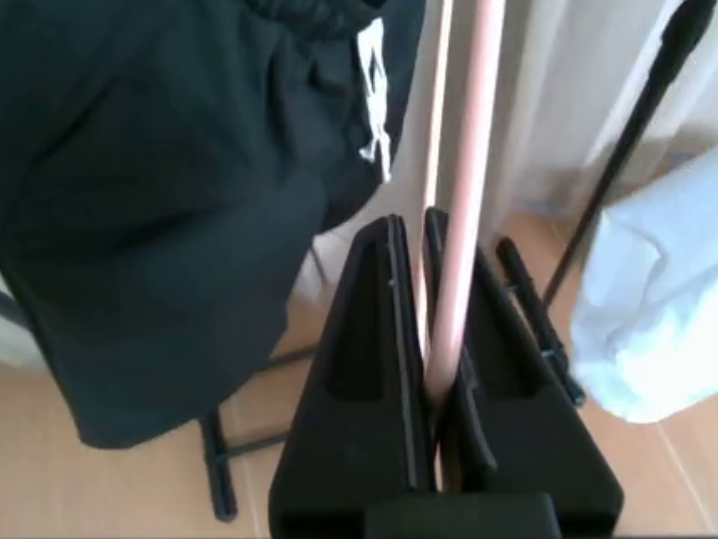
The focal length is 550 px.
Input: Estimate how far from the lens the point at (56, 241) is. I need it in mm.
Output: 316
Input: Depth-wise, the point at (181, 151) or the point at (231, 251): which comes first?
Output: point at (181, 151)
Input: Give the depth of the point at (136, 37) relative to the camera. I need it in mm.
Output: 281
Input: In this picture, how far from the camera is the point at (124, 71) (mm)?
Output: 286
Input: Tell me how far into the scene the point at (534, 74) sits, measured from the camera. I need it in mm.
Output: 852
